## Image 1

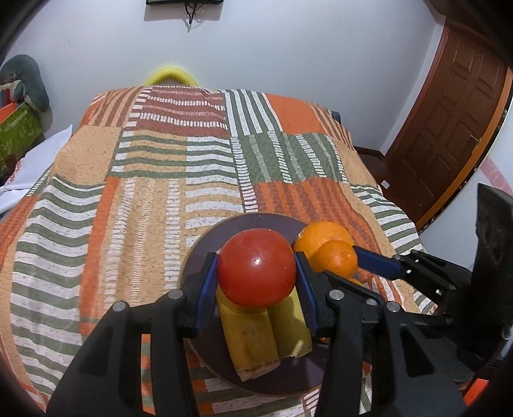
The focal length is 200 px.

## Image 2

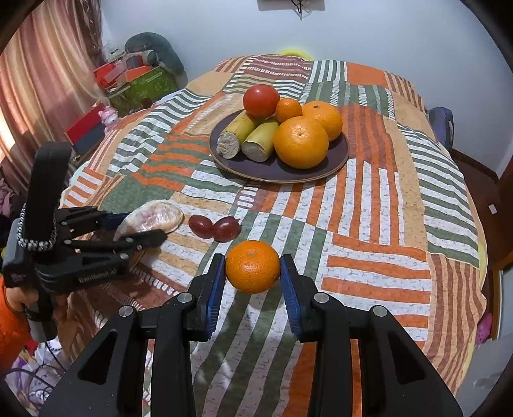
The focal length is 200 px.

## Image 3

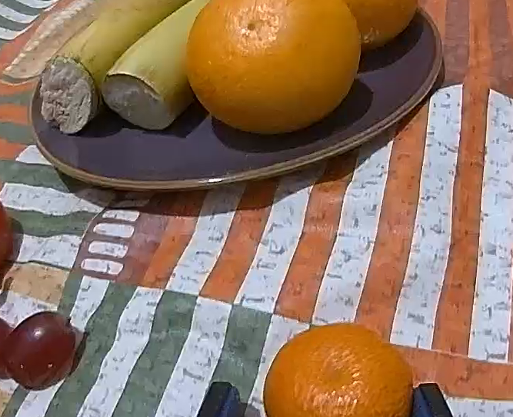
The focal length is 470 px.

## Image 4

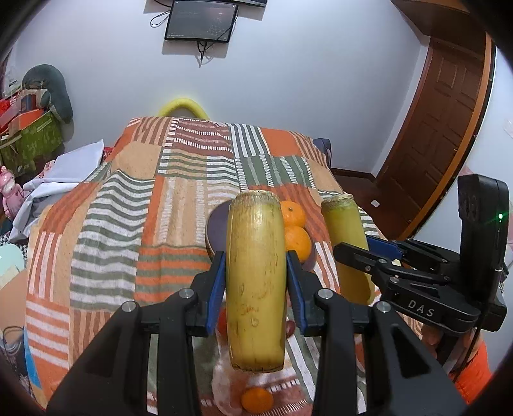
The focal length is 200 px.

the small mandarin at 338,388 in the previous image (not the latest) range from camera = 9.9 cm
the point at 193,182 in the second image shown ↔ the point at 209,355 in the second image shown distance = 19.6 cm
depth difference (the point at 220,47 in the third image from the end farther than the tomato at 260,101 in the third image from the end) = 82.9 cm
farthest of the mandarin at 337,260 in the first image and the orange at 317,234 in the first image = the orange
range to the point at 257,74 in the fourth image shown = 109.8 cm
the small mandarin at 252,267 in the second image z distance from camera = 10.5 cm
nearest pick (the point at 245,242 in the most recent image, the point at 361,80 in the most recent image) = the point at 245,242 in the most recent image
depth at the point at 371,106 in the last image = 144.6 cm
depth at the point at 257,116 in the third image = 16.3 cm
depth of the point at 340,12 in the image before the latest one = 15.9 cm
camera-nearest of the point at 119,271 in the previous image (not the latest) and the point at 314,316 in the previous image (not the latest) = the point at 314,316 in the previous image (not the latest)
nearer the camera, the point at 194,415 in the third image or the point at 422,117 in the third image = the point at 194,415 in the third image
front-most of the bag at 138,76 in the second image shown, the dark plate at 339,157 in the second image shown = the dark plate
